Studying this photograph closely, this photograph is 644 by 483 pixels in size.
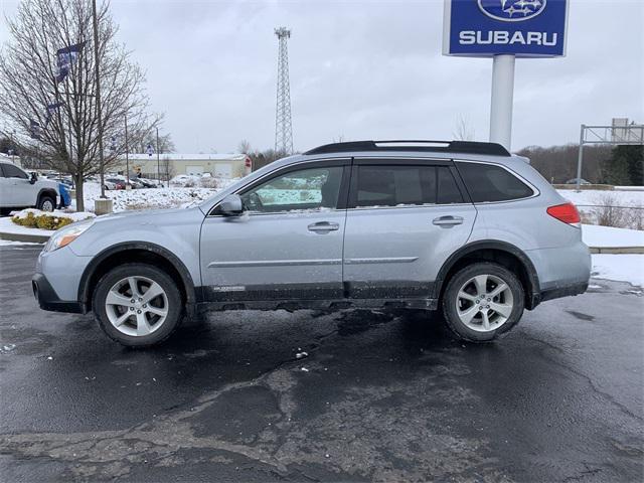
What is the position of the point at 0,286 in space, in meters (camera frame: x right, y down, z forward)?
(-4.66, 0.65, 7.26)

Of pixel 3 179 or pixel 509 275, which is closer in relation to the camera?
pixel 509 275

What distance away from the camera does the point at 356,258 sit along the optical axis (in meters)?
4.56

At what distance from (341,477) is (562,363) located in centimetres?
261

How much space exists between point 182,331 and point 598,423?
149 inches

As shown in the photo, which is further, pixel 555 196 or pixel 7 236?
pixel 7 236

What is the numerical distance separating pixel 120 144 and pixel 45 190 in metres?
4.21

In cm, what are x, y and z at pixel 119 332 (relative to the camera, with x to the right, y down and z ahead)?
(-185, 83, 456)

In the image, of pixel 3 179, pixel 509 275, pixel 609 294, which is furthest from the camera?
pixel 3 179

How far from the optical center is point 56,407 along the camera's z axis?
11.5 ft

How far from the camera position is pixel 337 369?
4164 mm

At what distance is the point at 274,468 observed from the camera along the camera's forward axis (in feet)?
9.02

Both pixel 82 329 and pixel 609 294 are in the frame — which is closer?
pixel 82 329

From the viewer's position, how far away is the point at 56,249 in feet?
14.9

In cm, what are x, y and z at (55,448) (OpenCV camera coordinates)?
(-157, 122, 295)

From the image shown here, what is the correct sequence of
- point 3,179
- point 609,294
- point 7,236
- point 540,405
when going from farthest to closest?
1. point 3,179
2. point 7,236
3. point 609,294
4. point 540,405

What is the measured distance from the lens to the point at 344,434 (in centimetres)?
313

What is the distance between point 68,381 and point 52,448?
3.48 ft

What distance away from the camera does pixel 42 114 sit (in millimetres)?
13727

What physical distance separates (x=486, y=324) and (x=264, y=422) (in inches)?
97.5

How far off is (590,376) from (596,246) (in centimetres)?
668

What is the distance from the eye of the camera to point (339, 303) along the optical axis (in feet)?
15.3

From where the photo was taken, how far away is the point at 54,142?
14016mm
